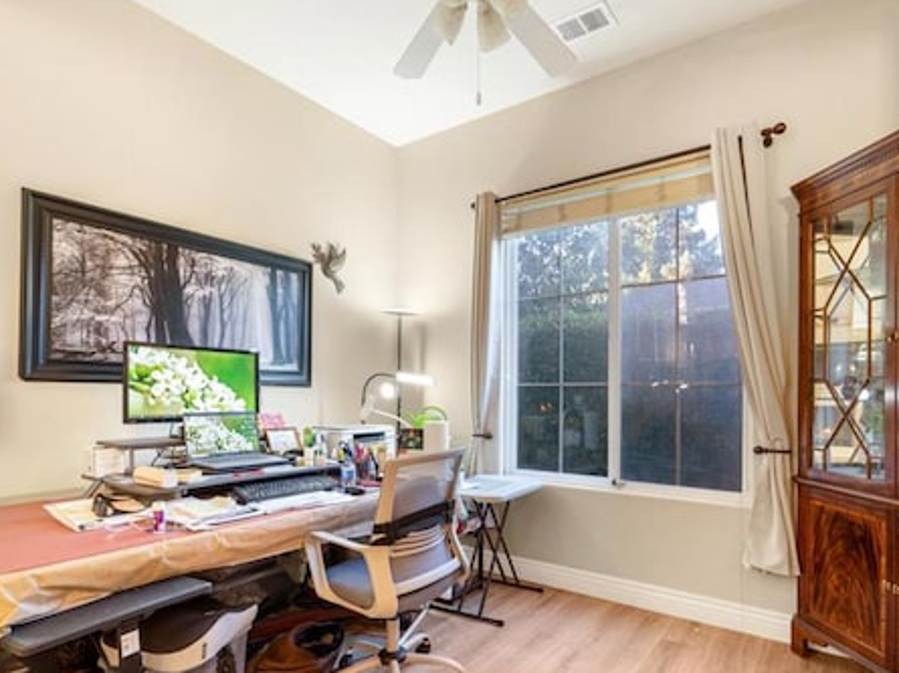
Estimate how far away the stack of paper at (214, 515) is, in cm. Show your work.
Opposite edges: (165, 515), (264, 511)
Actual span ≈ 35.4 cm
Span in the image = √((264 − 165)² + (515 − 511)²) = 99 px
Focal length ≈ 520 px
Distance from the camera = focal length × actual span / span in the image = 520 × 35.4 / 99 = 185.9 cm
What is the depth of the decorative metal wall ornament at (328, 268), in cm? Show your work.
Opposite edges: (335, 243), (335, 292)
Actual span ≈ 31.6 cm
Span in the image = 292 − 243 = 49 px
Distance from the camera = focal length × actual span / span in the image = 520 × 31.6 / 49 = 335.3 cm
